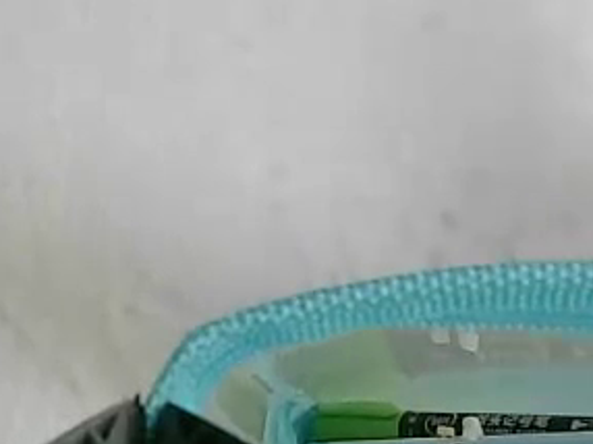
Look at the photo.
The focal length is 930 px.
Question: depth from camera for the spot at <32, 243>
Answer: 295 millimeters

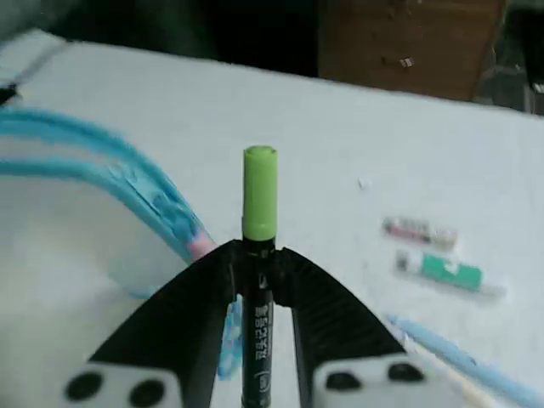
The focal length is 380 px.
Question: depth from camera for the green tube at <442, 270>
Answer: 339 millimeters

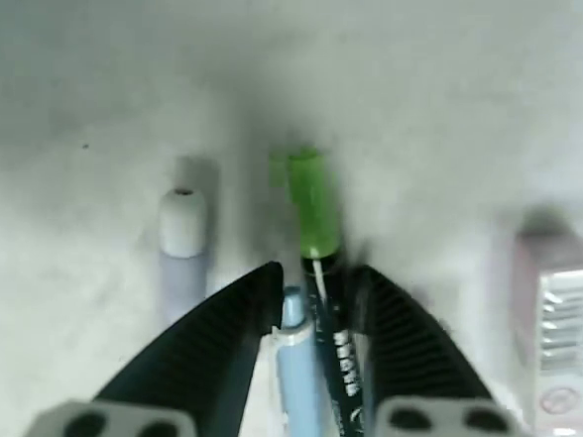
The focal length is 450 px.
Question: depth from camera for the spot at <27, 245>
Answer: 125 millimeters

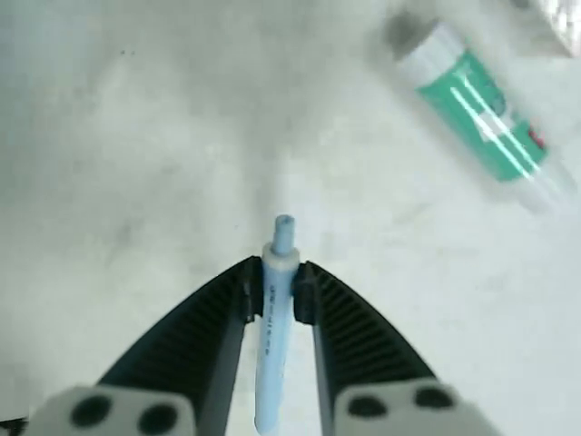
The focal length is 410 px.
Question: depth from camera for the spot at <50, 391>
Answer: 209 millimeters

